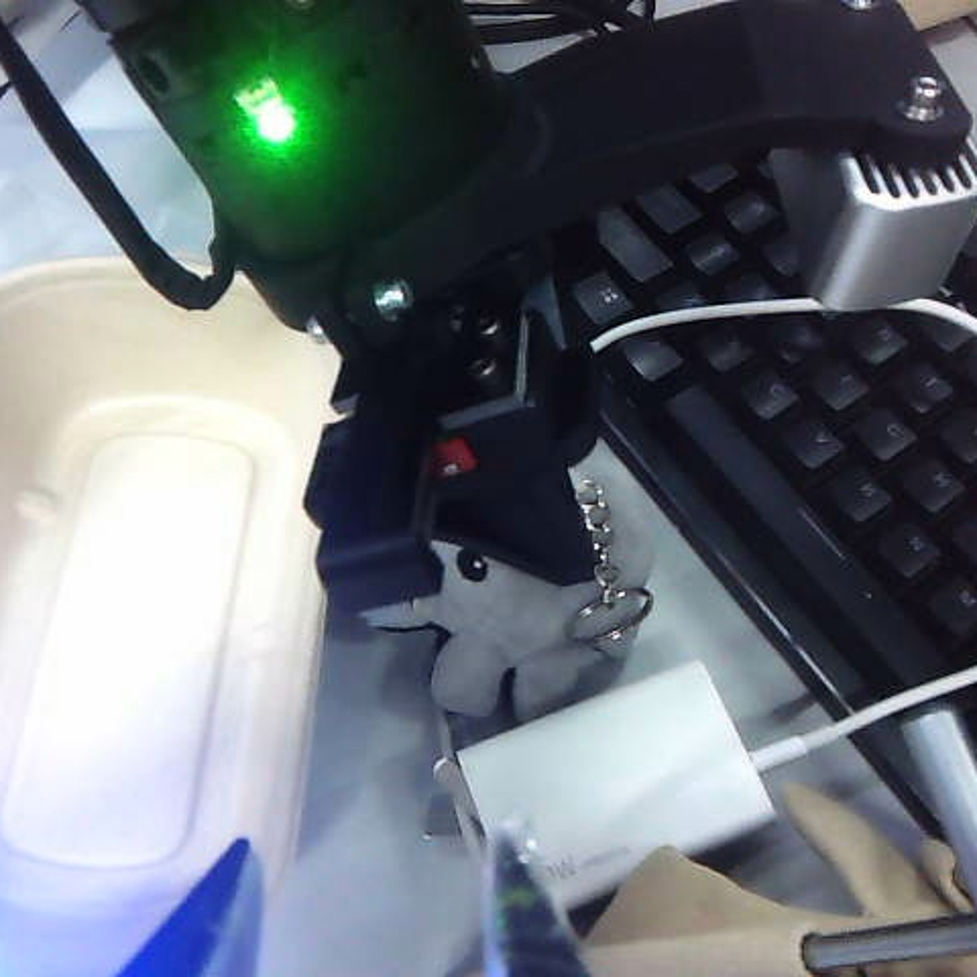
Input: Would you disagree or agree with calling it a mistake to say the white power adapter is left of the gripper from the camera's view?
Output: agree
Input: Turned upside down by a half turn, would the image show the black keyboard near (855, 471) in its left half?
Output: yes
